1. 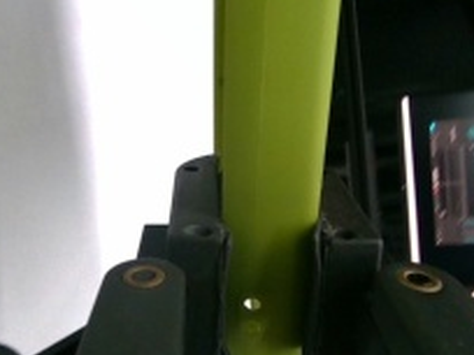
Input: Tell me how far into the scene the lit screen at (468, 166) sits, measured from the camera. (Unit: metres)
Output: ~1.599 metres
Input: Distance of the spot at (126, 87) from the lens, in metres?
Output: ~0.230 metres
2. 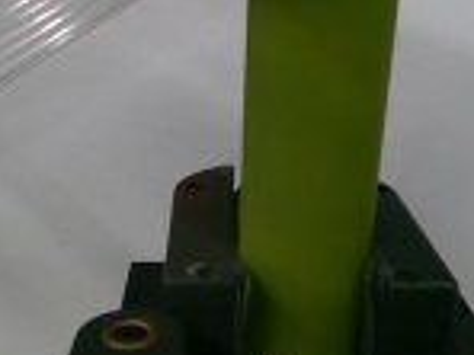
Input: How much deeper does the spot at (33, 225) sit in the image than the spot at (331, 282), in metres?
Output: ~0.161 metres
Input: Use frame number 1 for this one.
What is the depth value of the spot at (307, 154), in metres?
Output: ~0.075 metres
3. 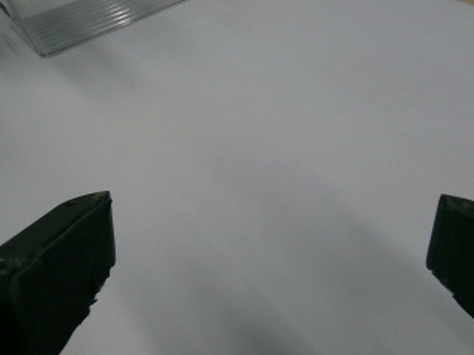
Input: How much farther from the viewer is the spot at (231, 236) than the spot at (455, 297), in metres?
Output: ~0.096 metres
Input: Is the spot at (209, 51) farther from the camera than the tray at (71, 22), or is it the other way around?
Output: the tray at (71, 22)
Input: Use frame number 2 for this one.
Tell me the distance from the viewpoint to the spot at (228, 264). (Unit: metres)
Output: ~0.080 metres
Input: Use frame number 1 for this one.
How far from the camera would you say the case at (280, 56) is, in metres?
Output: ~0.070 metres
